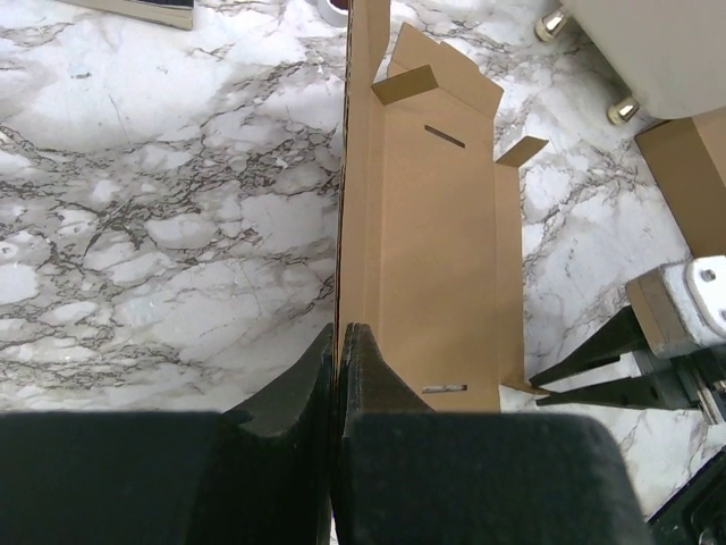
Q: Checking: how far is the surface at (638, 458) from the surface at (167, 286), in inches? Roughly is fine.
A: Looks like 18 inches.
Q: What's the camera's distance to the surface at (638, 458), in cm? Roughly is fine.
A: 43 centimetres.
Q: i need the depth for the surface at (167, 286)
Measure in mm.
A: The camera is 267 millimetres from the surface at (167, 286).
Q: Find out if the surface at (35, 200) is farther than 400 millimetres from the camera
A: No.
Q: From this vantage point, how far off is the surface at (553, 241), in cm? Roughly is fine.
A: 42 centimetres or so.
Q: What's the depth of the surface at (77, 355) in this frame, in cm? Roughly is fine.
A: It's roughly 24 centimetres from the lens.
